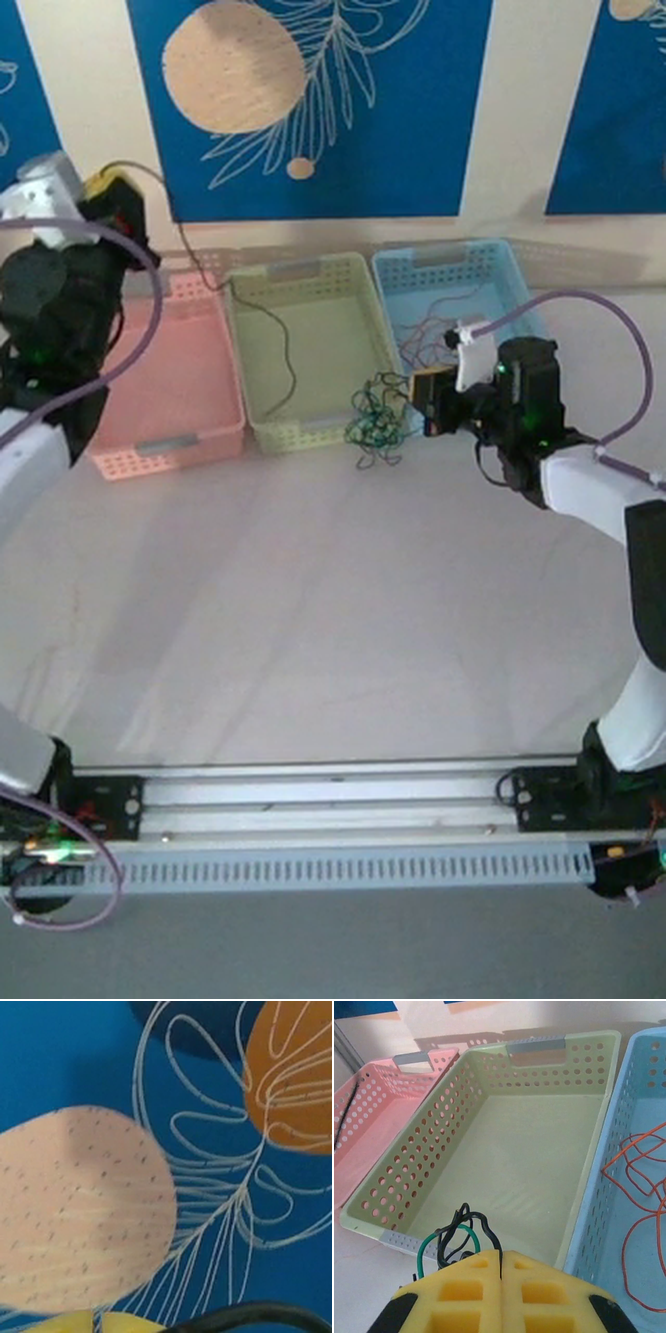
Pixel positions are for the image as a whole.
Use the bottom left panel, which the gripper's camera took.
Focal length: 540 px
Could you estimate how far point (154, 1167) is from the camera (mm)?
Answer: 411
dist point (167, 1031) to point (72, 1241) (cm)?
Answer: 16.9
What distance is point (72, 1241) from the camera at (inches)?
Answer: 16.0
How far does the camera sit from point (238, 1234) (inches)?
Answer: 18.1
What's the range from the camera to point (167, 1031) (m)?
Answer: 0.381
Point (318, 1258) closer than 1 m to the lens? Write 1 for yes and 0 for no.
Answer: 1
